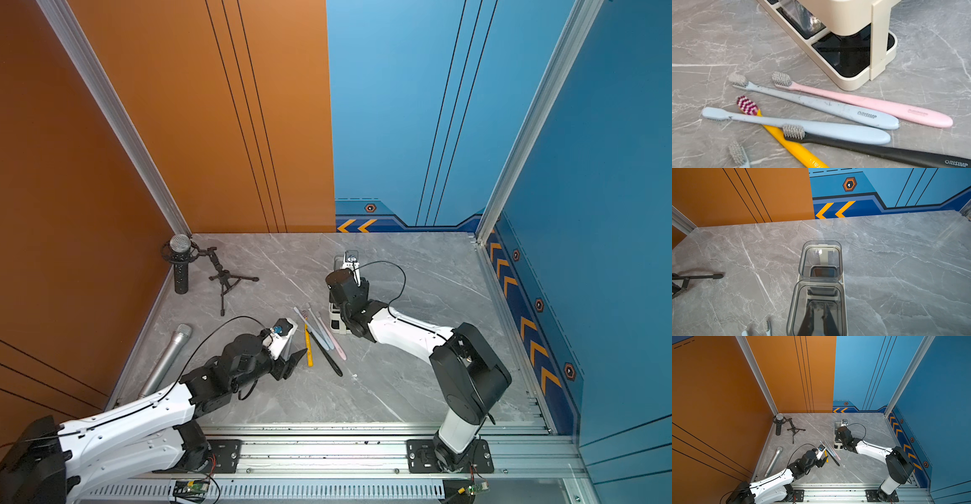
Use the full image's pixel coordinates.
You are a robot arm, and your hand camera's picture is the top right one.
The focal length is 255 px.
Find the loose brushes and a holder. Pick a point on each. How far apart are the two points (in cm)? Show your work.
Loose brushes: at (831, 126), depth ≈ 24.0 cm
Holder: at (856, 11), depth ≈ 19.0 cm
Difference across the image ≈ 9.4 cm
Depth difference = 24.0 − 19.0 = 5.0 cm
Distance = √(difference across the image² + depth difference²) = √(9.4² + 5.0²) = 10.6 cm
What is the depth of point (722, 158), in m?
0.24
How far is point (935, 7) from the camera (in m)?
0.33
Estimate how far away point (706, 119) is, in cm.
26.6
